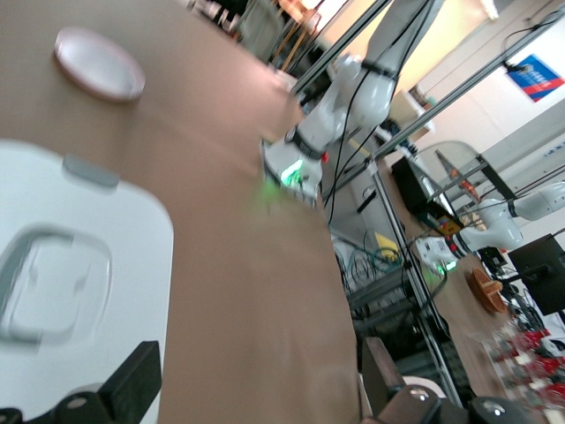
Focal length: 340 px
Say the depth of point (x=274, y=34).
About 199.1 cm from the camera.
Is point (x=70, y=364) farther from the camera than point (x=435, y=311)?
no
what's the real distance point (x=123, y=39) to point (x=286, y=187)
That's roughly 61.4 cm.
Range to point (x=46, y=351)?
Point (x=46, y=351) sits about 30.2 cm away.
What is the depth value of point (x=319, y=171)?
It's roughly 111.0 cm from the lens.
